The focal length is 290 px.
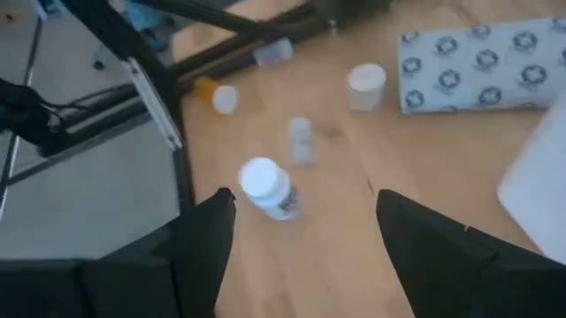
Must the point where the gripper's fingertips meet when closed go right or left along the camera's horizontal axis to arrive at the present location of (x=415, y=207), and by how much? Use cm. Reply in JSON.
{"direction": "right", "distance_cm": 3.2}

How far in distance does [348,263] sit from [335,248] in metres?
0.022

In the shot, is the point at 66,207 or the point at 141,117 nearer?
the point at 141,117

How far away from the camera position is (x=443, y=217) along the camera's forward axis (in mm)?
84

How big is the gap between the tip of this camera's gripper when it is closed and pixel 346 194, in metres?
0.261

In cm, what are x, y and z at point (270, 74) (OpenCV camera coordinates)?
(-2.2, -14.3, 49.0)

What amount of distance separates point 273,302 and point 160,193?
1284mm

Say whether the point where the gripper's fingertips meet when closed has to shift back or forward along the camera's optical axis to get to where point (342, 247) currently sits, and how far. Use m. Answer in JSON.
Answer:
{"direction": "forward", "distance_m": 0.223}

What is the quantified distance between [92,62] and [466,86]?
2565mm

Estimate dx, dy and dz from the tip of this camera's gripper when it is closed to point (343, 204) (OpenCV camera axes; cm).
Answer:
(6.4, 3.8, 24.6)

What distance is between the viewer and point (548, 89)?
0.323 meters

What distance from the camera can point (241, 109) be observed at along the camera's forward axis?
0.472m

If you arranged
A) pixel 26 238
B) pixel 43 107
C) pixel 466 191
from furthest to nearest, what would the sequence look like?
pixel 26 238 → pixel 43 107 → pixel 466 191

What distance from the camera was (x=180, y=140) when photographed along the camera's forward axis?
474 mm

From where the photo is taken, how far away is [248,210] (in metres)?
0.387

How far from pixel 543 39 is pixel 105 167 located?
1.874 m

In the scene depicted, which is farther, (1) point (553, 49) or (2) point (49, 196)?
(2) point (49, 196)

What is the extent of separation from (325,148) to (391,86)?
0.135 m

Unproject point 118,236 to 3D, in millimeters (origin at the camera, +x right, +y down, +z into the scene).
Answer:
(-814, 385, 1405)

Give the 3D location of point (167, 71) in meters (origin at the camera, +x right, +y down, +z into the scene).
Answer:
(-0.202, -0.153, 0.501)

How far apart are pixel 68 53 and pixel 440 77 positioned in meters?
2.901

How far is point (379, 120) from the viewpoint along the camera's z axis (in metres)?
0.394

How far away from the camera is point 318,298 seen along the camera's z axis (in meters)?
0.315

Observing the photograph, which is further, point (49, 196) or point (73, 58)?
point (73, 58)

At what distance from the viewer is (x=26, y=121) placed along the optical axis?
0.484 metres

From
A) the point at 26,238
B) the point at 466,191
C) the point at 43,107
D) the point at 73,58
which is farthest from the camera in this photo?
the point at 73,58

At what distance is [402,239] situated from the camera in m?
0.090
